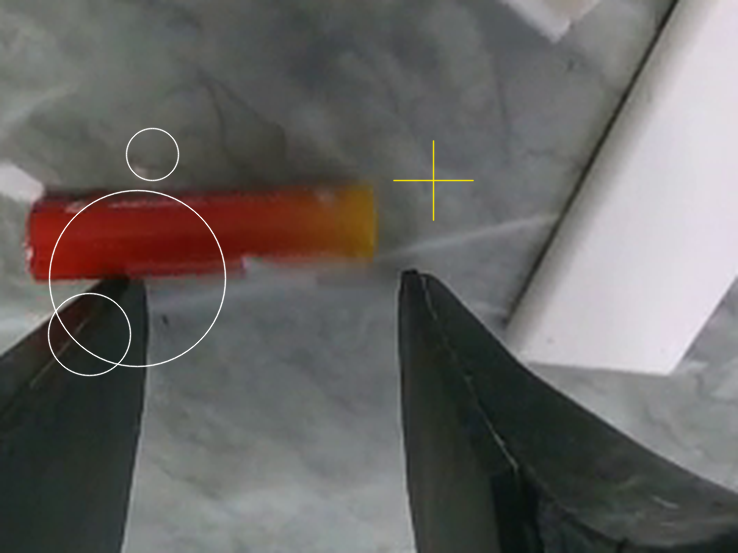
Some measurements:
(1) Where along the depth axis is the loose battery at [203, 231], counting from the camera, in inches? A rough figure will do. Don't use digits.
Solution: five inches
